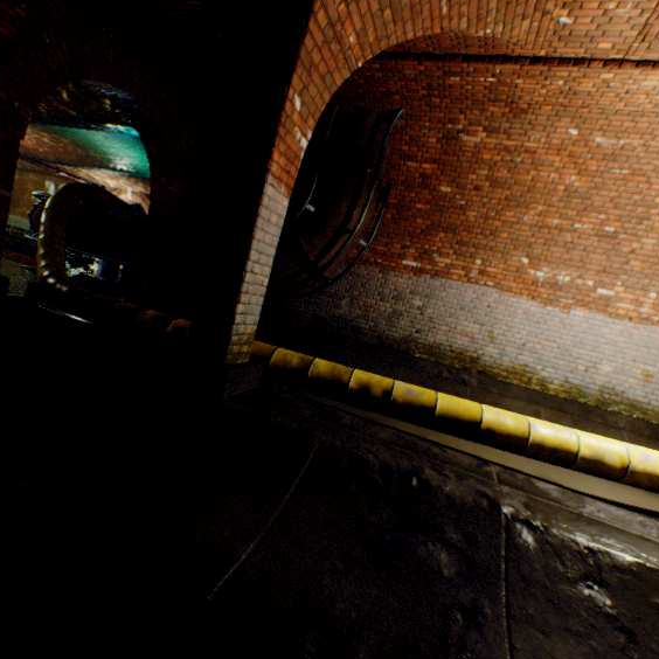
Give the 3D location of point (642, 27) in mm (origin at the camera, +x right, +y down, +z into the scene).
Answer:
(3142, -3034, 3750)

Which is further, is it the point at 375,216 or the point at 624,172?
the point at 375,216

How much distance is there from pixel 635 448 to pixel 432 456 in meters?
2.57

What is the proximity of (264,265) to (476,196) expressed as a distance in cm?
508

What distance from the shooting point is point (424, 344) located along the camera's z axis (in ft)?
24.7

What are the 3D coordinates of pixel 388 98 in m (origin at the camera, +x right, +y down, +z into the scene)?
(0.96, -3.74, 6.03)

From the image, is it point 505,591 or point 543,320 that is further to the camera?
point 543,320

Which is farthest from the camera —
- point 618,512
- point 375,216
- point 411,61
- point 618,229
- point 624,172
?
point 375,216

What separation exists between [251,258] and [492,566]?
268 cm

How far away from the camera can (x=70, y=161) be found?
17.1 metres

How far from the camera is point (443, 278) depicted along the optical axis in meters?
7.38

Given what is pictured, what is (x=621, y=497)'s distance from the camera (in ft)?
14.8

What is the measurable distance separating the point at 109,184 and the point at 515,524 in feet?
86.4

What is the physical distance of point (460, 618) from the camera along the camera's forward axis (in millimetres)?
1783

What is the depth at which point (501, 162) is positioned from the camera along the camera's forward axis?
6.29 m

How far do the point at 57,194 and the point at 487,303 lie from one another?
8.96 meters

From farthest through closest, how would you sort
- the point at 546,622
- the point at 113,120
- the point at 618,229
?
the point at 113,120
the point at 618,229
the point at 546,622

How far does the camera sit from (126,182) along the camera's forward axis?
21.0 meters

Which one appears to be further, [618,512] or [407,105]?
[407,105]

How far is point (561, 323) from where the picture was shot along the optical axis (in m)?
6.77

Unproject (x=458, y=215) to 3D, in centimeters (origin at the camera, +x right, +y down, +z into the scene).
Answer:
(245, -216, 708)

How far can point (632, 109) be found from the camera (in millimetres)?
4798

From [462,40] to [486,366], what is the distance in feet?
17.0
